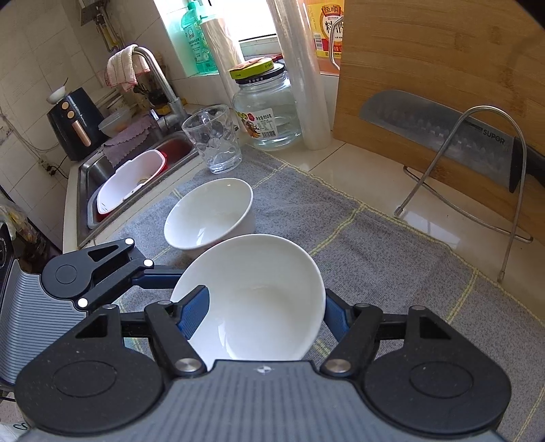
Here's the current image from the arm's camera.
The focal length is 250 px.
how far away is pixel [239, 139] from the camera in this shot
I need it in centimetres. 47.2 centimetres
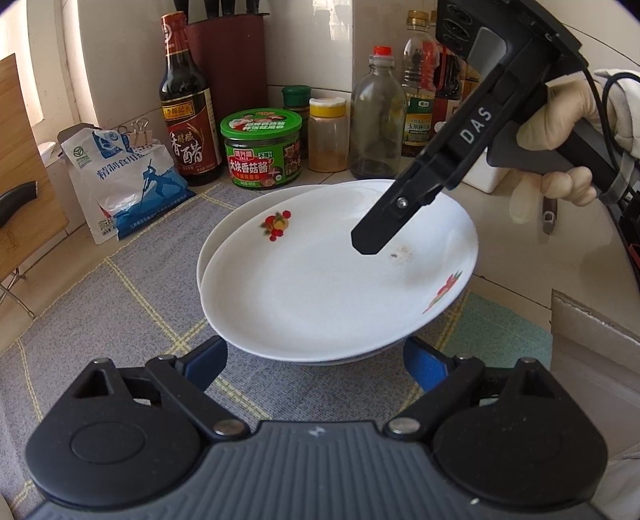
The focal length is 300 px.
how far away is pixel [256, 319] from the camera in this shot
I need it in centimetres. 15.7 centimetres
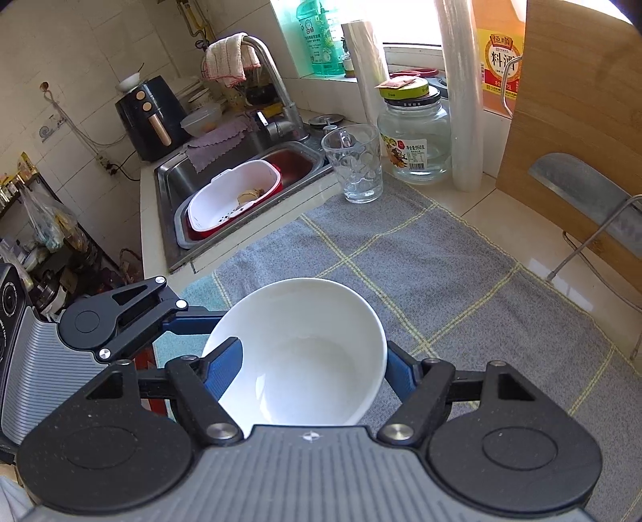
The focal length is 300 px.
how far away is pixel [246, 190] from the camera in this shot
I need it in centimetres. 67.5 centimetres
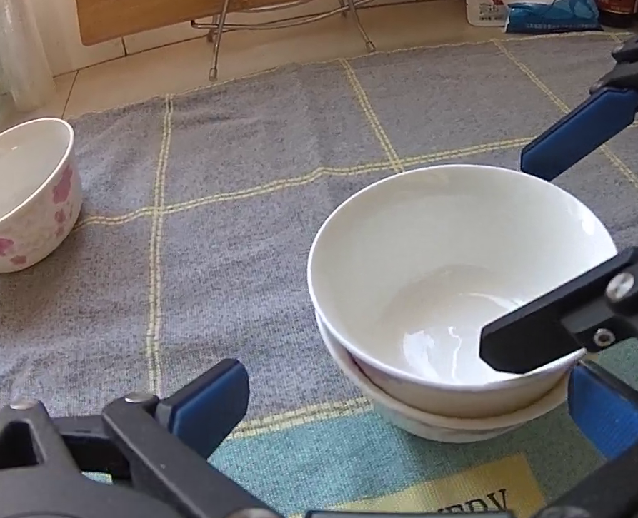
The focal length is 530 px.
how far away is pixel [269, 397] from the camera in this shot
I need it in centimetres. 22.9 centimetres
